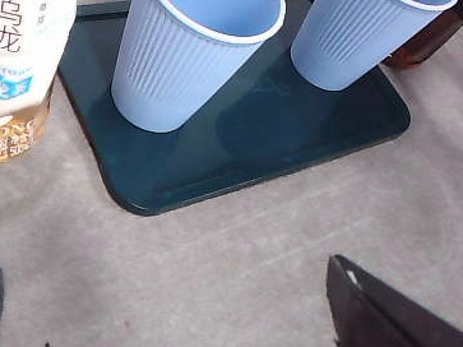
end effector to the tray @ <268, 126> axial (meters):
0.282
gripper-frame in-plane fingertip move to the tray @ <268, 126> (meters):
0.071 right / 0.066 down
